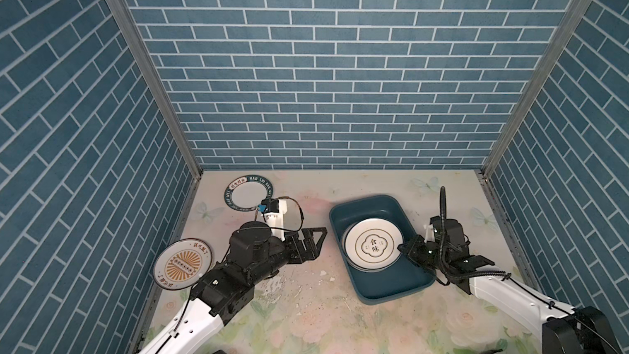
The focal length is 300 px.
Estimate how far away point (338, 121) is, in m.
1.11
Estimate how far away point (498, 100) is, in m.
1.04
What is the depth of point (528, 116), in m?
1.04
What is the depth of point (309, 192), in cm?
118.2
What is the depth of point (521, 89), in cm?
101.9
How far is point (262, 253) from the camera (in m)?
0.55
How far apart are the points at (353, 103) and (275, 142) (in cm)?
33.8
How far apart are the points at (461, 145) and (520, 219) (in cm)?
34.6
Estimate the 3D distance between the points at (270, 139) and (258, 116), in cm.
11.1
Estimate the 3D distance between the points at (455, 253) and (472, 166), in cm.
71.6
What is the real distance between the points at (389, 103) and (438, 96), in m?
0.16
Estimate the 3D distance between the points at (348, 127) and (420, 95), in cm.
27.4
